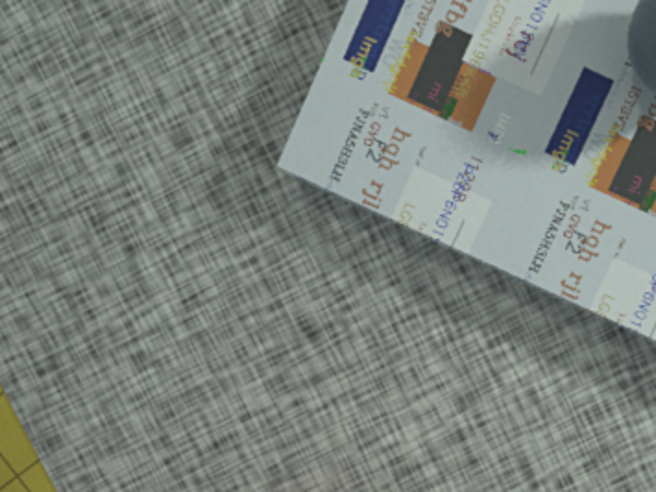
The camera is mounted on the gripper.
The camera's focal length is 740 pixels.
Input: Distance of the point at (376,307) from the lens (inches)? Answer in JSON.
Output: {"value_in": 10}
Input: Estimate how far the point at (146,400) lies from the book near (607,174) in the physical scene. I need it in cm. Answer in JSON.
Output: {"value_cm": 18}
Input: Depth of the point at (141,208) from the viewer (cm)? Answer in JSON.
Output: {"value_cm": 27}
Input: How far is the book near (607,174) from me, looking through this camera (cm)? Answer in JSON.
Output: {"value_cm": 24}
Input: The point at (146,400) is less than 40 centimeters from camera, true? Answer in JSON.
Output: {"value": true}
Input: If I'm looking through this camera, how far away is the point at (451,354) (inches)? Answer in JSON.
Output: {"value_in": 10}
